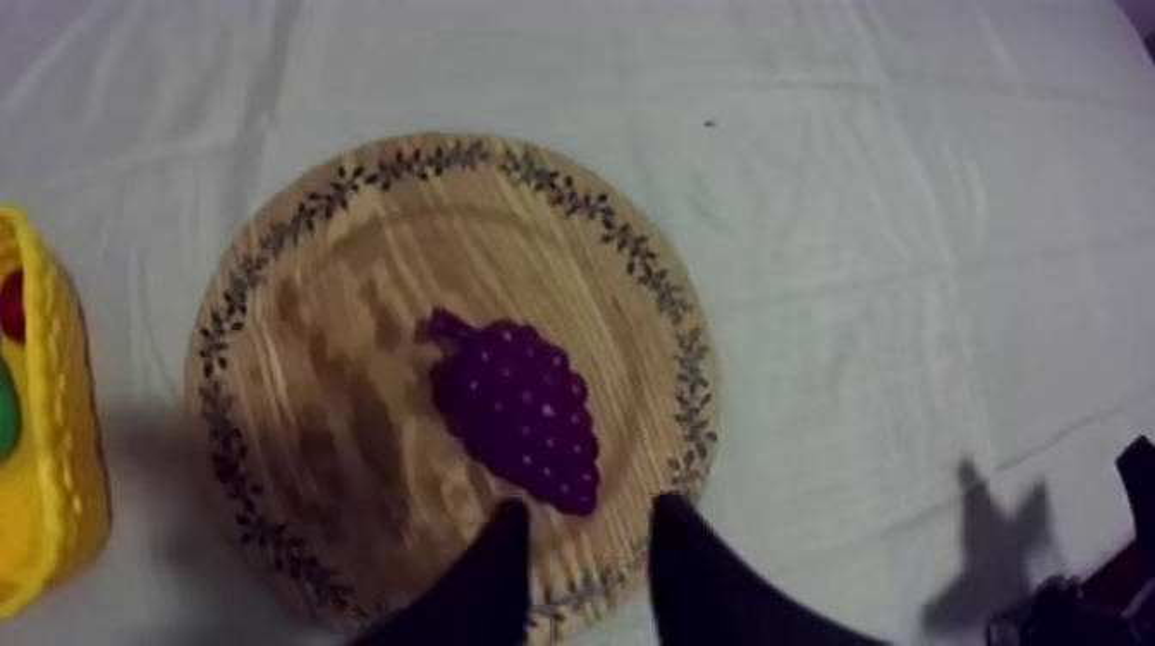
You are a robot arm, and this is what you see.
The longest visible dimension of the grapes @ (x=513, y=409) is 13.5 centimeters.
To fit around the grapes @ (x=513, y=409), the fingers should spread 8.3 centimeters.
From the viewpoint of this photo, the board @ (x=346, y=344) is 39.2 centimeters away.
